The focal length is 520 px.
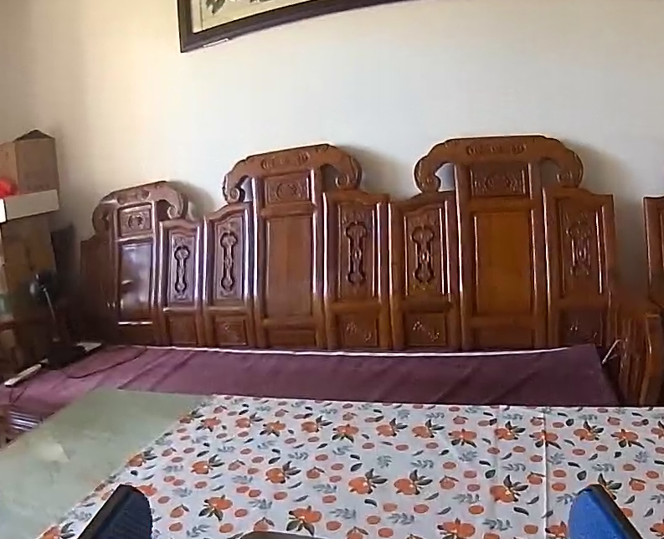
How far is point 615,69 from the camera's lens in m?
1.360

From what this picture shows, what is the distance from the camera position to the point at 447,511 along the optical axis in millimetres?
612

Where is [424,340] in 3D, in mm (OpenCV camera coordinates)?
(287, 218, 1581)

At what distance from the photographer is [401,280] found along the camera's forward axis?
1621 mm

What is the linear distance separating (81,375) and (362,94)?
1.376 meters

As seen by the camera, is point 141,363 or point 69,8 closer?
point 141,363

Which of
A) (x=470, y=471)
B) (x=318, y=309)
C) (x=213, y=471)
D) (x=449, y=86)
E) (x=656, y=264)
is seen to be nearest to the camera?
(x=470, y=471)

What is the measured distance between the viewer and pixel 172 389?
1.461 metres

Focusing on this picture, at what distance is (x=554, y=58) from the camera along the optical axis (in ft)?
4.684

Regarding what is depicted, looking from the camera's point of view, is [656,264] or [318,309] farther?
[318,309]

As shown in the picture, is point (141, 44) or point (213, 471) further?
point (141, 44)

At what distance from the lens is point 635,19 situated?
129.9 centimetres

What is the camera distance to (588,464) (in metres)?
0.662

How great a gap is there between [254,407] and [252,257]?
2.876 ft

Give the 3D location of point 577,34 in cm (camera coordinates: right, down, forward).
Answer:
(75.0, -77.5, 138.5)

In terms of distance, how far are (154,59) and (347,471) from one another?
1.858 meters

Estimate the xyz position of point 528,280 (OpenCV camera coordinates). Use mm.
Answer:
(588, 23, 1473)

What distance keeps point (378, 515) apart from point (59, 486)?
56.6 centimetres

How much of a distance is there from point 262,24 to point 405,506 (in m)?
1.686

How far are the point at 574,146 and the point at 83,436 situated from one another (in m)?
1.556

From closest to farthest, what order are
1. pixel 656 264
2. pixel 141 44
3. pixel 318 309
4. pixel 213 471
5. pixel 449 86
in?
pixel 213 471 < pixel 656 264 < pixel 449 86 < pixel 318 309 < pixel 141 44

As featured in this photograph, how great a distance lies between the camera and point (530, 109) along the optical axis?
4.882 ft

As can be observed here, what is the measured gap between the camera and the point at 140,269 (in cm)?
204.0
